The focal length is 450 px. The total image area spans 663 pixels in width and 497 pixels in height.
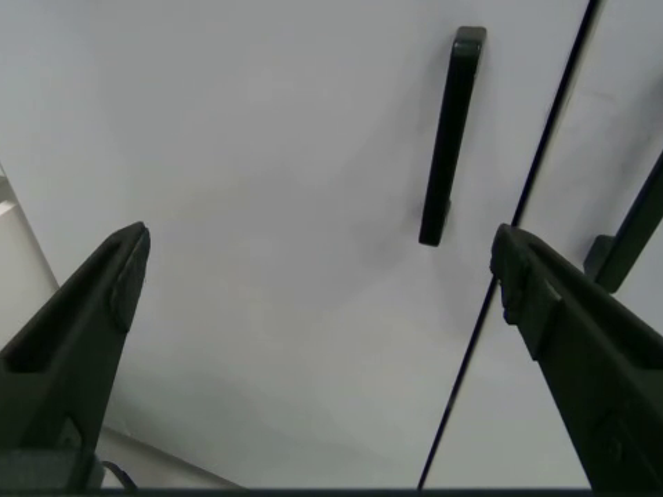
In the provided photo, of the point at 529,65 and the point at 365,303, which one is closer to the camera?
the point at 529,65

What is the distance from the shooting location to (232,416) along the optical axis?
476 millimetres

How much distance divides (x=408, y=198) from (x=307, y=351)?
16.8 cm

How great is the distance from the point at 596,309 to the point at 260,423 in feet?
1.38

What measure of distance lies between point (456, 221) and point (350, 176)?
0.208 ft

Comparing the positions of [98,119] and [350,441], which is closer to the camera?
[98,119]

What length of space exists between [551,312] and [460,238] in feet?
0.52

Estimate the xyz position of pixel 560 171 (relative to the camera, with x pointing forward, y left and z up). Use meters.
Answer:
(0.221, -0.106, 0.036)

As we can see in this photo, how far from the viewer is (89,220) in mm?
362

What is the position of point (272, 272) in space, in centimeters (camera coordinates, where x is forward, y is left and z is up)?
(32.4, 4.4, -1.8)

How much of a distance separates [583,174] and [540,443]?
218mm

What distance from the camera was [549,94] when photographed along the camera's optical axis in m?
0.20

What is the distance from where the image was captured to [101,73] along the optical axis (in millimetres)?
269

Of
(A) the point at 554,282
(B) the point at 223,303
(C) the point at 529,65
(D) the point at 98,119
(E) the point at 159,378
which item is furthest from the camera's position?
(E) the point at 159,378

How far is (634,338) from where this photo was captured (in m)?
0.09

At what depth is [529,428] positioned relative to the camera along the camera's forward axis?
336 mm

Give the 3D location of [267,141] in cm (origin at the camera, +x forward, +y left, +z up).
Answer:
(26.0, 3.8, 6.2)

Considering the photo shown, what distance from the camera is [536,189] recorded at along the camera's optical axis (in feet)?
0.75

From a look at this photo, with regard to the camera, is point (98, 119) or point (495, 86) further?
point (98, 119)

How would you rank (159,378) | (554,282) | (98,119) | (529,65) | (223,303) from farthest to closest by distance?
(159,378) > (223,303) > (98,119) > (529,65) > (554,282)

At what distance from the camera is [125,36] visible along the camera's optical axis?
0.817ft

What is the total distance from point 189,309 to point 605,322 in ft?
1.12

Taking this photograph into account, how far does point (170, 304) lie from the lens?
0.39 metres
